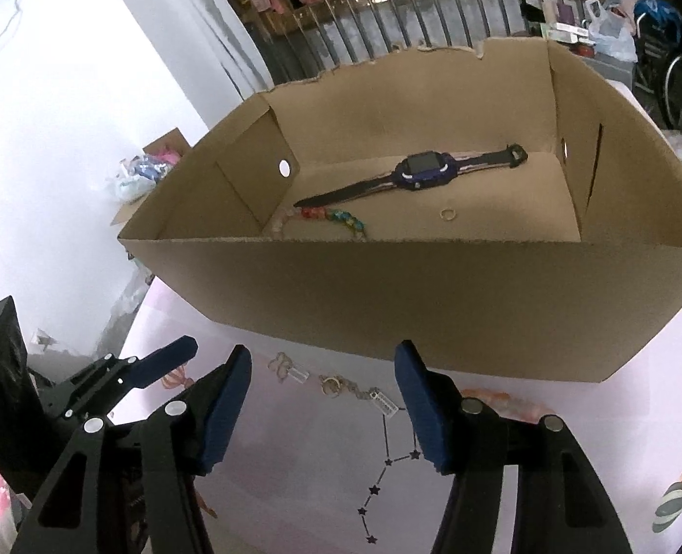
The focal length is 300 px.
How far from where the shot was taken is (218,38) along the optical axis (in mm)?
913

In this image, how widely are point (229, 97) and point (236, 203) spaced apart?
48.09 inches

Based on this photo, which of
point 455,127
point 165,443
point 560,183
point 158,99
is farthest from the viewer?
point 158,99

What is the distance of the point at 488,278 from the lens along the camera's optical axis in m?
0.073

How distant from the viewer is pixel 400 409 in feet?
0.497

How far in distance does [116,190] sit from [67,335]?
0.784m

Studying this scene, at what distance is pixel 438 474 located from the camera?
4.81 inches

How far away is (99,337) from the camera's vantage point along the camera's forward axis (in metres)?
1.181

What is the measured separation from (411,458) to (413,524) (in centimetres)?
3.8

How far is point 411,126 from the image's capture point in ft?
0.843

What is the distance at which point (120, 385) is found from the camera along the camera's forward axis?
148 mm

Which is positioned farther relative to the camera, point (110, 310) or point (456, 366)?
point (110, 310)

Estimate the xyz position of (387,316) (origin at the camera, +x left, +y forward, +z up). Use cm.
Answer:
(-1.8, 11.4, -1.5)

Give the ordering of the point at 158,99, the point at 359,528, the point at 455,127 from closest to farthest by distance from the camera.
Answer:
the point at 359,528 → the point at 455,127 → the point at 158,99

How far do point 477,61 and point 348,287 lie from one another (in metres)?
0.226

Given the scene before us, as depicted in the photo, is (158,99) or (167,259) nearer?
(167,259)

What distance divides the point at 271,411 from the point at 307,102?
0.282 m

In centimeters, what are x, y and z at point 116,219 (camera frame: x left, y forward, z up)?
(105.7, 110.8, 27.4)

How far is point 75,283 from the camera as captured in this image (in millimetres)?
1044

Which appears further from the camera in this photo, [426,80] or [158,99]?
[158,99]

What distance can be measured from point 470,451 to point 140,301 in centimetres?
146.6

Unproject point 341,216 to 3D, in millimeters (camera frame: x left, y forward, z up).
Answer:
(-1, 253, 51)

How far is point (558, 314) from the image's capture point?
0.075 metres
